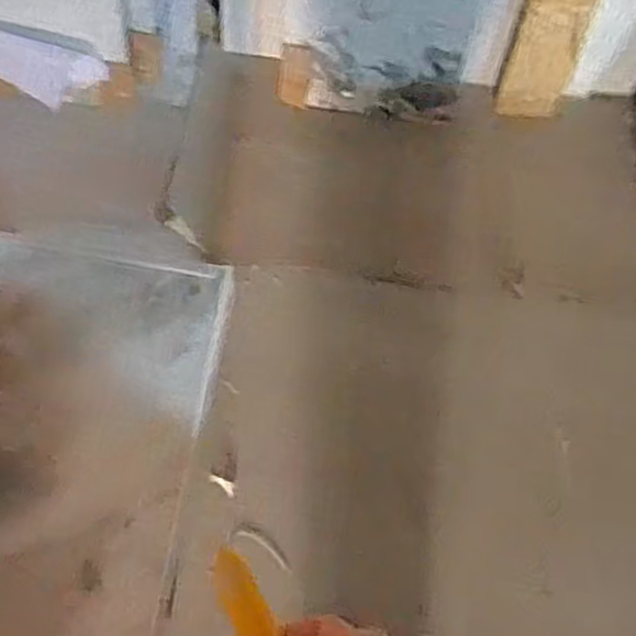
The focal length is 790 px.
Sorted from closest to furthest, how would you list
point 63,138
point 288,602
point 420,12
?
point 288,602, point 420,12, point 63,138

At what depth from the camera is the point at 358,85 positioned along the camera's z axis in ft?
4.743

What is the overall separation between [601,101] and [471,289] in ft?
1.397

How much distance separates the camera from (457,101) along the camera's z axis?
1.476m

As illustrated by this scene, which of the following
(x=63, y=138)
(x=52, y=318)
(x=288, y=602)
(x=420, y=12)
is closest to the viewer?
(x=52, y=318)

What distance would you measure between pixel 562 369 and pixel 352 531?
429mm

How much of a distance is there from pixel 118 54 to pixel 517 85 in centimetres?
72.7

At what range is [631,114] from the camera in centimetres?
141.8

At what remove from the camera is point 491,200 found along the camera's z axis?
57.08 inches

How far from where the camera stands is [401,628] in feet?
3.995

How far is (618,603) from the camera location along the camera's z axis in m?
1.258

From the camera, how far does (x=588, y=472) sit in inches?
51.33

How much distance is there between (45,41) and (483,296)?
90.8 cm

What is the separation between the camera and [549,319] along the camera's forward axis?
1347 millimetres

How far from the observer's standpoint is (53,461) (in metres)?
0.492

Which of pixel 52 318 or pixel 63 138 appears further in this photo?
pixel 63 138

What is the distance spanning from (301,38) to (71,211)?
0.544 meters

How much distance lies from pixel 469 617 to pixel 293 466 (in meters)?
0.353

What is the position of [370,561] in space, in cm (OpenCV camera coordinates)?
(7.8, 37.5, 126.3)

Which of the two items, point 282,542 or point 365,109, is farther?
point 365,109

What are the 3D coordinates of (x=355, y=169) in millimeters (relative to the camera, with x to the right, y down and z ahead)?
(69, -280, 1475)

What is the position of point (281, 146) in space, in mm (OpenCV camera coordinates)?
(-69, -323, 1463)
